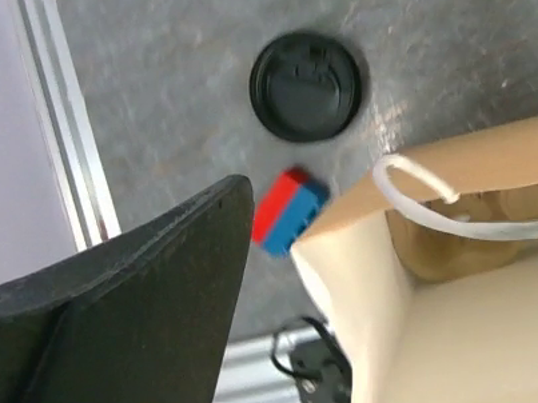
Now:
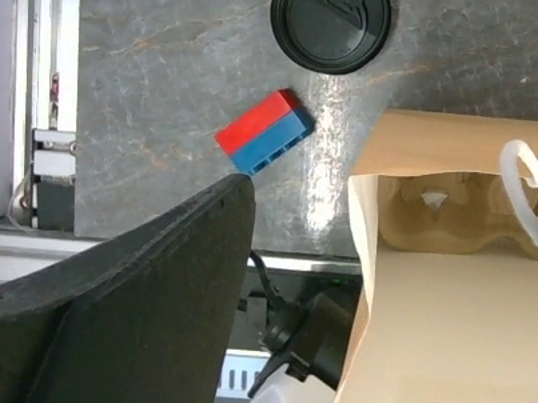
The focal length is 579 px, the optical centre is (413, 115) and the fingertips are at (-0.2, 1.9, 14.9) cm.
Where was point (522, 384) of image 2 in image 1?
out of view
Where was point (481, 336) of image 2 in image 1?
[509, 348]
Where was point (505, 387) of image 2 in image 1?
[529, 392]
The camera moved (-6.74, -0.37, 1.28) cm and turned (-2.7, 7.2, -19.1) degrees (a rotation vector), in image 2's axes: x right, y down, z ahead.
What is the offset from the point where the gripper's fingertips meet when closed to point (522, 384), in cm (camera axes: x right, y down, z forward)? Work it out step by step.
Same point in image 1: out of view, so can't triangulate
Depth ≈ 27.6 cm
Right of the camera ≈ 5.2 cm
Down from the camera ≈ 13.0 cm
From the fingertips = (right, down, depth) - fingertips = (5.2, 13.0, 27.6) - (-0.2, 1.9, 14.9) = (5.4, 11.1, 12.7) cm
Between the fingers? no
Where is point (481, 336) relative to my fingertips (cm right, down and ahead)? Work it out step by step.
Same point in image 1: (509, 348)
Lens distortion: small
Without the rotation = (509, 348) rotated by (2.7, -7.2, 19.1) degrees = (361, 323)
Shift in x = 361 - 481 = -120 px
Pixels from centre = 361 - 413 = -52 px
Depth = (focal length * move right - pixels from centre * move ahead) / shift = (579 * (-6.74) - (-52) * 1.28) / (-120) = (-3902.46 - (-66.56)) / (-120) = -3835.9 / (-120) = 32.0 cm
Right of the camera = (x - centre x) * depth / focal length = (481 - 413) * 32.0 / 579 = 3.8 cm
Down from the camera = (y - centre y) * depth / focal length = (336 - 115) * 32.0 / 579 = 12.2 cm
From the fingertips = (right, down, depth) - fingertips = (3.8, 12.2, 32.0) - (-0.2, 1.9, 14.9) = (4.0, 10.3, 17.1) cm
Between the fingers? no
